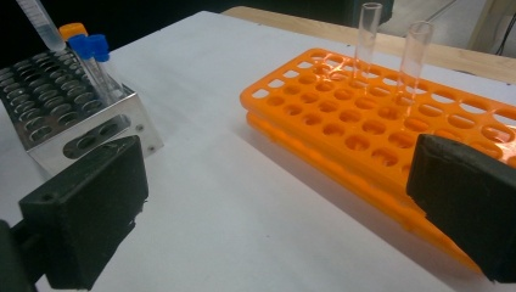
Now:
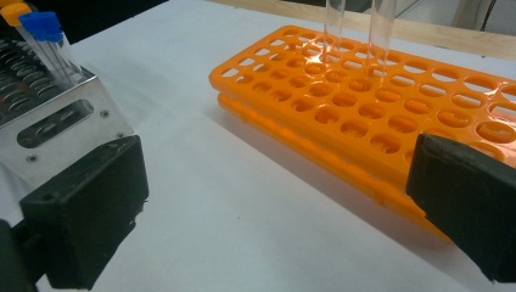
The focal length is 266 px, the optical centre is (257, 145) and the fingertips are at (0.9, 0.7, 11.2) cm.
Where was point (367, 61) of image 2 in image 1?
[397, 89]
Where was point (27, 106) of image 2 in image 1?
[73, 119]
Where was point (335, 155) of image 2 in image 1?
[363, 179]
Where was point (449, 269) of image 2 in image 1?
out of view
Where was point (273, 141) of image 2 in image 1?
[298, 161]
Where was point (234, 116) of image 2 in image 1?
[262, 135]
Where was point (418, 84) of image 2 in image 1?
[446, 114]
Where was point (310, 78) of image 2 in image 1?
[339, 103]
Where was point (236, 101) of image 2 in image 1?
[265, 121]
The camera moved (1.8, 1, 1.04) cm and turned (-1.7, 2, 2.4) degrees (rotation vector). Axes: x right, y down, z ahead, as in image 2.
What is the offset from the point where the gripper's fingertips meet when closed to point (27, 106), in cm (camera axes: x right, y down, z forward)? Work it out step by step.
Match in image 1: (73, 119)
Lens distortion: small
With the camera's turn undone = (73, 119) rotated by (1.7, -2, -2.4) degrees = (57, 118)
Parallax in x = 57 - 27 = 30 px
Pixels from centre = 57 - 257 = -200 px
Depth = (focal length × move right - pixels from centre × move ahead) / parallax = (266 × 1.8 - (-200) × 1.04) / 30 = (478.8 - (-208)) / 30 = 686.8 / 30 = 22.9 cm
Right of the camera ≈ -20.1 cm
Down from the camera ≈ -3.4 cm
Offset = (right, down, depth) - fingertips = (-20.1, -3.4, 22.9) - (0.9, 0.7, 11.2) = (-21.0, -4.1, 11.7) cm
Would the fingertips close on that exact spot? no
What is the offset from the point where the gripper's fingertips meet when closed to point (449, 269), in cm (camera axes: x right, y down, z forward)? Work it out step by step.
Match in image 1: out of view, so can't triangulate
Estimated depth ≈ 15.7 cm
Right of the camera ≈ 11.5 cm
Down from the camera ≈ 7.4 cm
Offset = (right, down, depth) - fingertips = (11.5, 7.4, 15.7) - (0.9, 0.7, 11.2) = (10.6, 6.7, 4.5) cm
Would the fingertips close on that exact spot? no
